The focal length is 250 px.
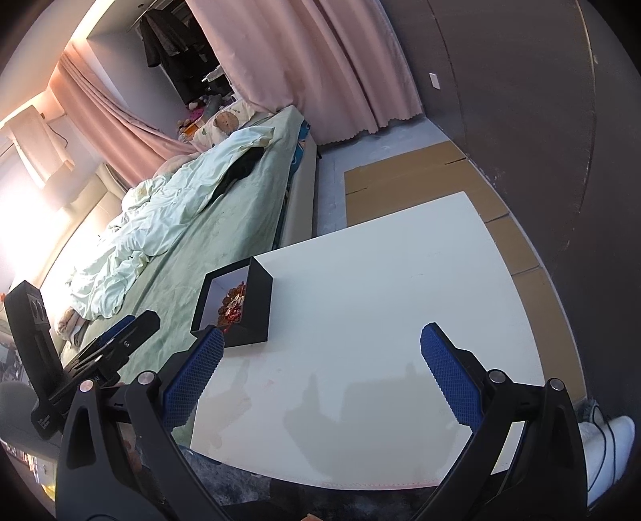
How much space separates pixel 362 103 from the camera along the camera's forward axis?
4.489ft

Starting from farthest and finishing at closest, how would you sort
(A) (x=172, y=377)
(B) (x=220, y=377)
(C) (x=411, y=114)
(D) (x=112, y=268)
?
(C) (x=411, y=114), (D) (x=112, y=268), (B) (x=220, y=377), (A) (x=172, y=377)

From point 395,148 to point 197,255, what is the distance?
1.284 metres

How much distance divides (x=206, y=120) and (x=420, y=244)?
6.770 feet

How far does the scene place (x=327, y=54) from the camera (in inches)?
45.10

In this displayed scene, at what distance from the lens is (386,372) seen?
235mm

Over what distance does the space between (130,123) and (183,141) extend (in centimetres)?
55.2

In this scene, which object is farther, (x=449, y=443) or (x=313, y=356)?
(x=313, y=356)

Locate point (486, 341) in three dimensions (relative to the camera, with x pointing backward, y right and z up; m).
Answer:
(-0.200, 0.169, -0.087)

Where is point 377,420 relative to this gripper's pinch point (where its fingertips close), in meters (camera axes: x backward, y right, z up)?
(-0.075, 0.056, -0.129)

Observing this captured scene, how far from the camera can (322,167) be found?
161.0cm

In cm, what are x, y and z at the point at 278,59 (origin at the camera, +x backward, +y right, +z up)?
(-118.0, -26.9, 125.2)

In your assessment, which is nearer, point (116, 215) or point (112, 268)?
point (112, 268)

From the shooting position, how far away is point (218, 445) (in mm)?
242

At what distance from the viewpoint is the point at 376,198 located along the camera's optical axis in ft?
3.775

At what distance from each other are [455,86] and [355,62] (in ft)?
2.323

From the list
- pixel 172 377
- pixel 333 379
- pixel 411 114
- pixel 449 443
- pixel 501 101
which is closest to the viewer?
pixel 172 377

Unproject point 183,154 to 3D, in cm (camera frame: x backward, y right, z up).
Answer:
(-169.5, -114.8, 85.4)

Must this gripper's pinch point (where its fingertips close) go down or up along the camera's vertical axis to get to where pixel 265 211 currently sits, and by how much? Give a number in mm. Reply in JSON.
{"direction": "up", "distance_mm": 169}

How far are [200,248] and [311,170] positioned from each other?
0.865m

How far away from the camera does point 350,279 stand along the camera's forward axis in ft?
1.103

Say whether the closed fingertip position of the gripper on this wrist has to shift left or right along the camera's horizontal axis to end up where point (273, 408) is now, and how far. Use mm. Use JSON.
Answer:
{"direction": "left", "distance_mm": 59}

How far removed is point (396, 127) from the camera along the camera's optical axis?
156.5cm

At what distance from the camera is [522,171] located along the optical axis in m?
0.569

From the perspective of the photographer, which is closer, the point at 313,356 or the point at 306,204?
the point at 313,356

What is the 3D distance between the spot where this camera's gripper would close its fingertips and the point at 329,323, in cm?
18.6

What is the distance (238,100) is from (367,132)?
1.007 metres
